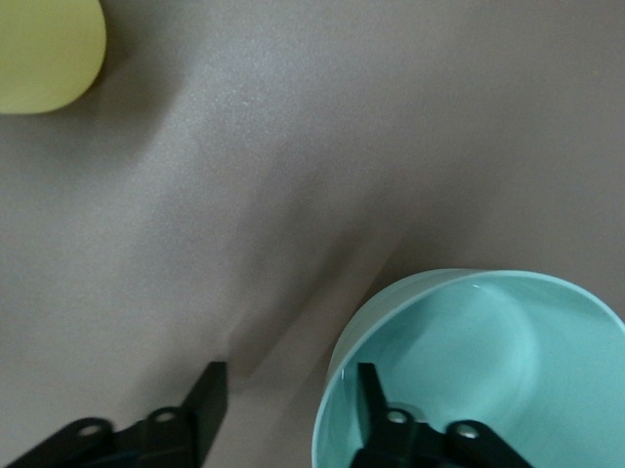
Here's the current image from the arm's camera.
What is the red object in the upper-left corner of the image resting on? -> It is yellow-green, on a greyish surface.
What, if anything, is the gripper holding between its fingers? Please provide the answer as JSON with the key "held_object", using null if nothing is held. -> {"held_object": null}
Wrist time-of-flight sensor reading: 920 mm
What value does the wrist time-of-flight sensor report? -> The wrist time-of-flight sensor reports 920 mm.
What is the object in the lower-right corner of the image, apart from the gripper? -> It is a light turquoise, round, open container resembling a cup or bowl.
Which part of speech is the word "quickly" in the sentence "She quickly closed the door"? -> An adverb.
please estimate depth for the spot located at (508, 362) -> ~6.8 inches.
